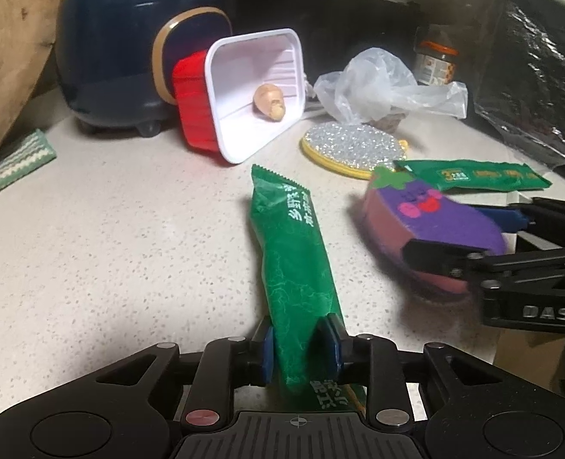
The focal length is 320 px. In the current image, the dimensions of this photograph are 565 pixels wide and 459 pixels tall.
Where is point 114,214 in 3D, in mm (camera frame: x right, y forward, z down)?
(-135, 235, -13)

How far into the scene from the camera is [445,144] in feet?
1.256

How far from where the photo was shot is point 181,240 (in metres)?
0.217

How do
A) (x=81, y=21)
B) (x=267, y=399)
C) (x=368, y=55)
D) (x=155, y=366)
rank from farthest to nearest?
1. (x=368, y=55)
2. (x=81, y=21)
3. (x=267, y=399)
4. (x=155, y=366)

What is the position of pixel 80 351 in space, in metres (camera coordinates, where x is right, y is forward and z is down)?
(-0.115, 0.146, 0.066)

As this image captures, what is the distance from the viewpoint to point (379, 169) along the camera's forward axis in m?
0.228

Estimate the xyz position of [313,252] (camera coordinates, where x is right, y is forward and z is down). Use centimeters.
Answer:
(1.7, 17.4, 1.2)

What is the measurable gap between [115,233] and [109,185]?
72 mm

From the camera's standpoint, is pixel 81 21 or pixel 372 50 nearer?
pixel 81 21

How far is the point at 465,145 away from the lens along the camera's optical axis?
0.395 m

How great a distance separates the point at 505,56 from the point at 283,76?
0.338m

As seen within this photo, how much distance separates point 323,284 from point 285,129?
0.245 metres

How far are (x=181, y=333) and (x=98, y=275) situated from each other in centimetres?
7.6

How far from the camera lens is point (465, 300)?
0.627 ft

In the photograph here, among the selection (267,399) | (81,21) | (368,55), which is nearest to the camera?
(267,399)

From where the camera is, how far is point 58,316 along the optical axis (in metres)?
0.160

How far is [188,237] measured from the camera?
0.221 m

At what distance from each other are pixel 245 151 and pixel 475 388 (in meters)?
0.289

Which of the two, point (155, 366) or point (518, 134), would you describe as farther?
point (518, 134)

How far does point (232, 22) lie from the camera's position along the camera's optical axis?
0.410m

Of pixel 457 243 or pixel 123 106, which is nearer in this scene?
pixel 457 243

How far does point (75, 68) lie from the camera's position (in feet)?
0.828

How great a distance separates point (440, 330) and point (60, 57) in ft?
1.402
